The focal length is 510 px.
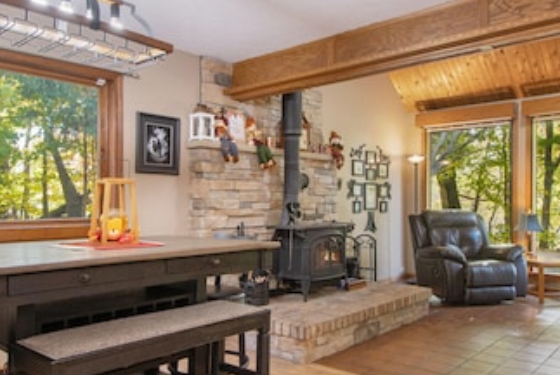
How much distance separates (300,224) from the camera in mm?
4563

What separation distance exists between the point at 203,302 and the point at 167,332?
611 mm

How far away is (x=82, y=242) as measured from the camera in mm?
2682

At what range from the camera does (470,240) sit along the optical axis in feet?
19.3

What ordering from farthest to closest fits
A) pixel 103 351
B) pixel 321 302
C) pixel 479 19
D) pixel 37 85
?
pixel 321 302 > pixel 37 85 > pixel 479 19 > pixel 103 351

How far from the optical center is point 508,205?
6472 mm

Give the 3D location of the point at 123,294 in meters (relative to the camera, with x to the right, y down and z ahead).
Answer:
(-0.77, 0.53, 2.52)

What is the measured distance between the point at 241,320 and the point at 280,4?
2.01 metres

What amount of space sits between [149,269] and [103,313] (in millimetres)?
369

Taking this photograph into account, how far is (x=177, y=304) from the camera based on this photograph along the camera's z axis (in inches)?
107

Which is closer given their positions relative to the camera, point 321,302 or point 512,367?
point 512,367

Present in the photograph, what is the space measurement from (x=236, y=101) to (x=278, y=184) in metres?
0.91

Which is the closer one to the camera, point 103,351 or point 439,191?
point 103,351

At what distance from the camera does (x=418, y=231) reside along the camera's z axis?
5.88 m

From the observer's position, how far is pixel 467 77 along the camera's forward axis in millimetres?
6471

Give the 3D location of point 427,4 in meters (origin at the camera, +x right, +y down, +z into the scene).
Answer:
(0.93, -1.15, 3.17)

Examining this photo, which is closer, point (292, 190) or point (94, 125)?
point (94, 125)

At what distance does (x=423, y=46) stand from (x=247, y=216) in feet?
7.20

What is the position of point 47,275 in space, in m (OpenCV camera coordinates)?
(-0.86, 0.33, 1.90)

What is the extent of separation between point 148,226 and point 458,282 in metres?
3.29

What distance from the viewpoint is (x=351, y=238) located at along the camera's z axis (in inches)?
237

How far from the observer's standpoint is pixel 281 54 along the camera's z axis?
13.6 feet

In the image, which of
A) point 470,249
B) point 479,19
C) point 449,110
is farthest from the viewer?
point 449,110
